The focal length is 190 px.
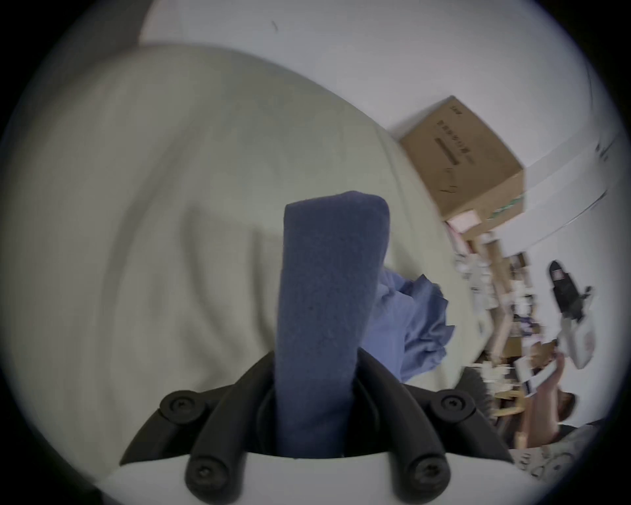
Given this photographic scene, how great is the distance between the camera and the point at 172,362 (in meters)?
0.08

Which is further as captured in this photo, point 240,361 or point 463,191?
point 463,191

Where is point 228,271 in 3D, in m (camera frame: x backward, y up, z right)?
(-0.127, -0.013, -0.064)

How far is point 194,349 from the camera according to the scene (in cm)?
9.6

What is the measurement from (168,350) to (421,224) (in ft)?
1.66

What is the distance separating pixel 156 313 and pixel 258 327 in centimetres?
7.4

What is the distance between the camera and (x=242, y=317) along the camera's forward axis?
12.2 centimetres

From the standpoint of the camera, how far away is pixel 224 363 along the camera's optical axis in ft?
0.34

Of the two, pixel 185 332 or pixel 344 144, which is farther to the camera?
pixel 344 144

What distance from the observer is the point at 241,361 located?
11.0cm

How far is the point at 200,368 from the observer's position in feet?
0.31

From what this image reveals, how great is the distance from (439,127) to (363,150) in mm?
817

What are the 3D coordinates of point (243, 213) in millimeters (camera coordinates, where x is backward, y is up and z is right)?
(-148, 34, -61)

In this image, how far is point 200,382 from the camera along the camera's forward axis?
9.0 cm

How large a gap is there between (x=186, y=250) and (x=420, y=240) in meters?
0.41

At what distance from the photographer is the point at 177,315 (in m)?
0.10

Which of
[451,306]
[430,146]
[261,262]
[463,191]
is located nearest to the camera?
[261,262]

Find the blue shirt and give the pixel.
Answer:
(327, 308)
